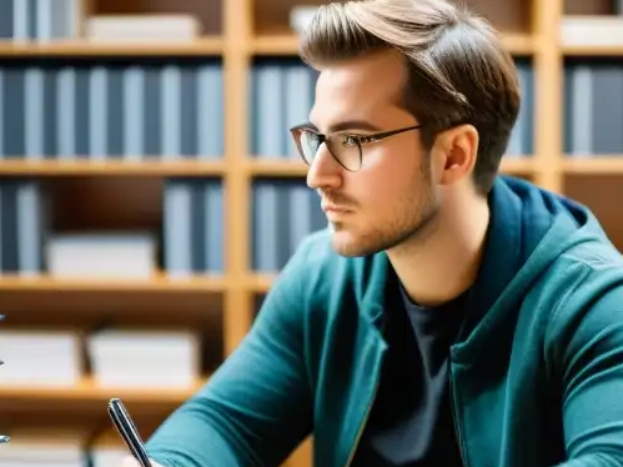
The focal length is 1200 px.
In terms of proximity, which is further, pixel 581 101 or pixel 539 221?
pixel 581 101

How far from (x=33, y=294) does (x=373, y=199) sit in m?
2.11

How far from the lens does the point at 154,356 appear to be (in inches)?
118

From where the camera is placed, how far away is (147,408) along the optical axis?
10.7 feet

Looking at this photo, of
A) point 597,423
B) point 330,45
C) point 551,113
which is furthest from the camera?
point 551,113

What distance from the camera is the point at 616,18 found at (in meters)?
2.96

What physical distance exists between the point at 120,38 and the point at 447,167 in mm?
1675

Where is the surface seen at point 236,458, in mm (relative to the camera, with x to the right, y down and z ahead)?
(-89, 269, 1455)

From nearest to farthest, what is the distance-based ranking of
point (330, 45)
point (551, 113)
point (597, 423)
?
point (597, 423) < point (330, 45) < point (551, 113)

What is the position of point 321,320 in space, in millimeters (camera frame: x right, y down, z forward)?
(13, 112, 1568)

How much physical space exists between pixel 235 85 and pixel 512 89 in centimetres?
148

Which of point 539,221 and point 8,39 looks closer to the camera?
point 539,221

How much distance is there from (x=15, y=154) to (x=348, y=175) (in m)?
1.79

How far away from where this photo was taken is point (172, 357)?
117 inches

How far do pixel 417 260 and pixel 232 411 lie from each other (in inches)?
11.5

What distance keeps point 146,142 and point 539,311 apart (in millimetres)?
1761

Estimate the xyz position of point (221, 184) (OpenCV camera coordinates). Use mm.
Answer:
(-219, -122, 2970)

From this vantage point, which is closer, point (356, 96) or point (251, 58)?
point (356, 96)

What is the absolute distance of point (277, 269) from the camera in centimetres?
299

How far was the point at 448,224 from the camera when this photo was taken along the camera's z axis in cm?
146

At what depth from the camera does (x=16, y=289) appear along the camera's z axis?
3321 millimetres

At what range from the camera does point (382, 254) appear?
1.54 m

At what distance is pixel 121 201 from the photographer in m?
3.26
